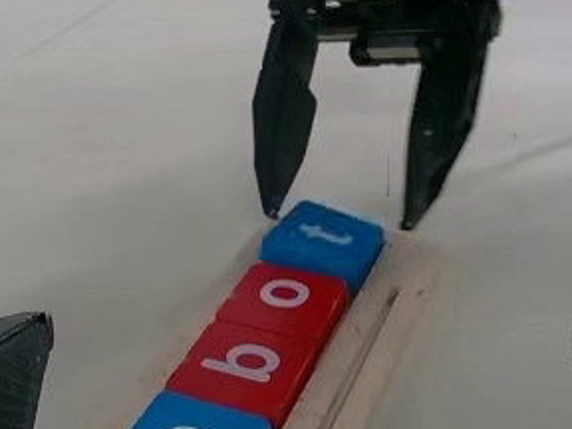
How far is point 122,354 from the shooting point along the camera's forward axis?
23.0 centimetres

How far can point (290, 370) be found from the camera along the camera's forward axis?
195 millimetres

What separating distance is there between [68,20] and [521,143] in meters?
0.316

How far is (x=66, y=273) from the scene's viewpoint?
26.6cm

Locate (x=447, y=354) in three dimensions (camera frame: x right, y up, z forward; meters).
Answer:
(0.049, -0.042, 0.234)

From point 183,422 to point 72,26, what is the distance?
390 mm

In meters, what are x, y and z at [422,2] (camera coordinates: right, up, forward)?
(0.043, 0.066, 0.256)

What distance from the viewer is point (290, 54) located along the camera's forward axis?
0.897ft

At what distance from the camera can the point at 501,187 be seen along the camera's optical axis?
1.027 feet

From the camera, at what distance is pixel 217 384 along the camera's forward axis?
19.2 centimetres

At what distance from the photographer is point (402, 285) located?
0.813ft

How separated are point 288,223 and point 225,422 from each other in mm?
91

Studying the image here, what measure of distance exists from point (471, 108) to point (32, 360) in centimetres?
18.6

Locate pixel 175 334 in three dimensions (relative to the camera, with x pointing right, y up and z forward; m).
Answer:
(-0.034, -0.037, 0.239)

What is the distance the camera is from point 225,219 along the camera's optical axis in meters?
0.293

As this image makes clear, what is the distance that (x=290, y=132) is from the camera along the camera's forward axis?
0.275m
